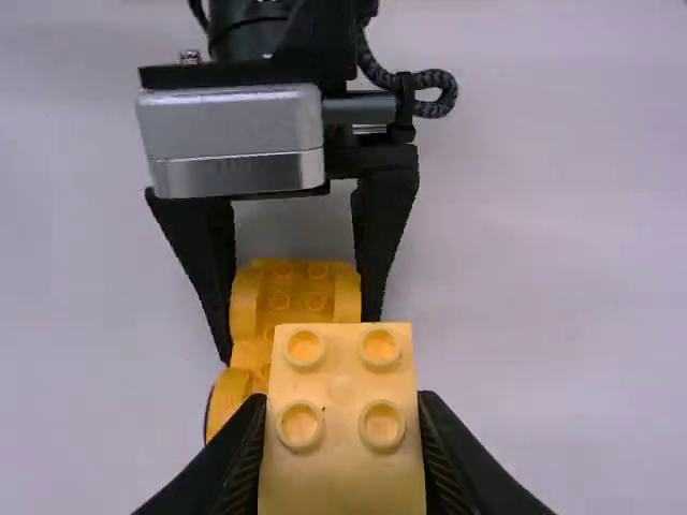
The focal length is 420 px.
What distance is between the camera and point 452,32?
1.162 ft

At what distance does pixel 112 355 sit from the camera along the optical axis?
0.193 meters

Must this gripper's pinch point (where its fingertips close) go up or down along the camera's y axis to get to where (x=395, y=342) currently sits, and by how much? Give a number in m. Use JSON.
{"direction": "up", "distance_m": 0.017}

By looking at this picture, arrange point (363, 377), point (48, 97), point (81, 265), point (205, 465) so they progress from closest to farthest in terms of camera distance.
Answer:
1. point (205, 465)
2. point (363, 377)
3. point (81, 265)
4. point (48, 97)

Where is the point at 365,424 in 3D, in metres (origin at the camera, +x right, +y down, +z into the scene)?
(0.004, 0.032, 0.084)

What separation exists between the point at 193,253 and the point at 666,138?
32.9 centimetres

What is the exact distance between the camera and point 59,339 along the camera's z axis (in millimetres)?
196

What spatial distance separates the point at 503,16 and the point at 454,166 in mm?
204

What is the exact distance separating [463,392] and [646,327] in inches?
4.25

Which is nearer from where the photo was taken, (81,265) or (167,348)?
(167,348)

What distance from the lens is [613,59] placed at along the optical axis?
13.69 inches

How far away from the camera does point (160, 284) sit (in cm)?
21.4

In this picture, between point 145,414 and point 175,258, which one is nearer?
point 145,414

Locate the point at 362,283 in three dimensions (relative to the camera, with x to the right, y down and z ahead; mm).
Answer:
(7, 9, 178)

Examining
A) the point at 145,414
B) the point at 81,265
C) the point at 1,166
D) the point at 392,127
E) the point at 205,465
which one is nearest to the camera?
the point at 205,465

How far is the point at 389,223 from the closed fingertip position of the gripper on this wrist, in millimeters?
88

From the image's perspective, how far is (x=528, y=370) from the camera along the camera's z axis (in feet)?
0.658

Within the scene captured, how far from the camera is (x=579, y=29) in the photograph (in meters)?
0.370

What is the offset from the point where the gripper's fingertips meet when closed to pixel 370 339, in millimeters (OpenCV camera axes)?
(5, -17, 1)

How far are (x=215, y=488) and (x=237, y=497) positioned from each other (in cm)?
1.4

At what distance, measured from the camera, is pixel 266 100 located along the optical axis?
110 millimetres

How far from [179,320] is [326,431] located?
0.466ft

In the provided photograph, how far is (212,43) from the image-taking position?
0.536ft

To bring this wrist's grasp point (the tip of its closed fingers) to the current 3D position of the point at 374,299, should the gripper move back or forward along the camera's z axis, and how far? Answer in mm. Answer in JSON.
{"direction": "forward", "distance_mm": 83}

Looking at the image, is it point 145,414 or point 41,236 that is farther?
point 41,236

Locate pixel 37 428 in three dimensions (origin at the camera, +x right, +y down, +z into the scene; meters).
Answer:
(-0.130, 0.070, 0.175)

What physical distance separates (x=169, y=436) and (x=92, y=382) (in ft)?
0.145
